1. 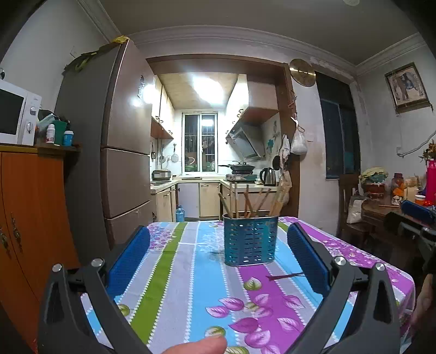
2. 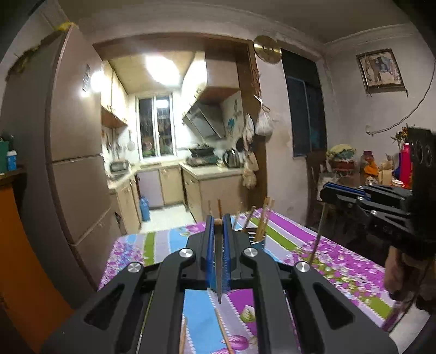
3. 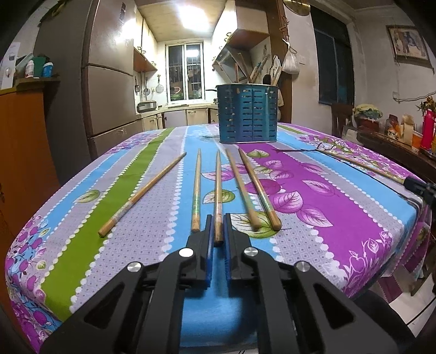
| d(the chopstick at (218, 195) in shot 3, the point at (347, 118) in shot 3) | 2.1 meters |
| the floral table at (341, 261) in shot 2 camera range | 0.4 meters |
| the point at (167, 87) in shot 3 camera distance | 2.9 meters |
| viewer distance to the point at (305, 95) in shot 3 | 1.3 meters |
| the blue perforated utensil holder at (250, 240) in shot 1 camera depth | 0.4 meters |
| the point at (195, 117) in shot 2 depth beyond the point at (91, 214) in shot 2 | 1.8 meters |
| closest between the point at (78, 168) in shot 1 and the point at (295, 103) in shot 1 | the point at (78, 168) in shot 1 |
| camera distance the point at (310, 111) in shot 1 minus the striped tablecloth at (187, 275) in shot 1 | 1.1 meters |
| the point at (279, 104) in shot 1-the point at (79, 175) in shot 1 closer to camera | the point at (79, 175) in shot 1 |
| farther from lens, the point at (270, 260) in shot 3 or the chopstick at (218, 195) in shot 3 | the chopstick at (218, 195) in shot 3 |
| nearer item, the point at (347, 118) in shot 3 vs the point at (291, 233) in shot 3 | the point at (291, 233) in shot 3 |
